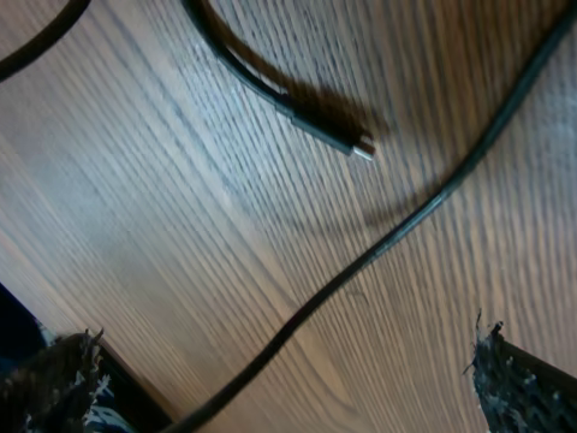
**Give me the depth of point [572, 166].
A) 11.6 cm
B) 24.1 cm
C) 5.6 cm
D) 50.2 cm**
A) 11.6 cm

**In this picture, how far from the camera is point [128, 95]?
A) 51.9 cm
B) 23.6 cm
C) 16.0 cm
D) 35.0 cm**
C) 16.0 cm

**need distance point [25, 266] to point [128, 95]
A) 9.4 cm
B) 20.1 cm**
B) 20.1 cm

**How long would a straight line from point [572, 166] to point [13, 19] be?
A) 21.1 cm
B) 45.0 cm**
A) 21.1 cm

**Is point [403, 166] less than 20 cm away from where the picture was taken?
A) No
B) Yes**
B) Yes

